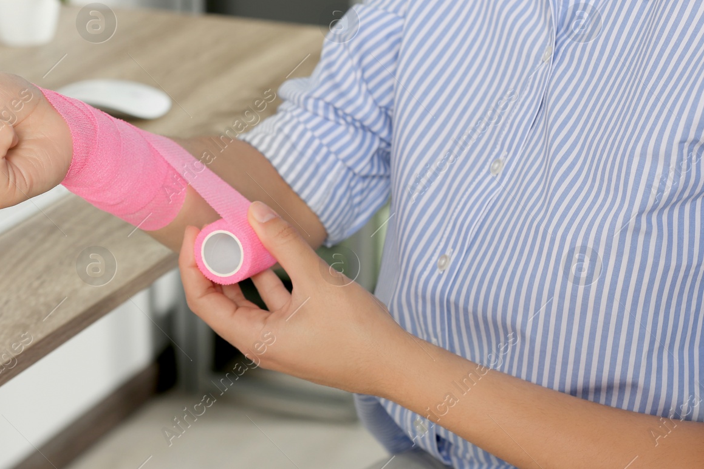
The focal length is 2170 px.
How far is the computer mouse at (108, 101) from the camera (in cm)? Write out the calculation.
Endpoints: (61, 87), (170, 108)
Real size ~ 9.2 cm
Size in the image = sqrt((170 - 61)**2 + (108 - 87)**2) = 111 px
Depth = focal length * real size / size in the image = 2170 * 9.2 / 111 = 179.9 cm
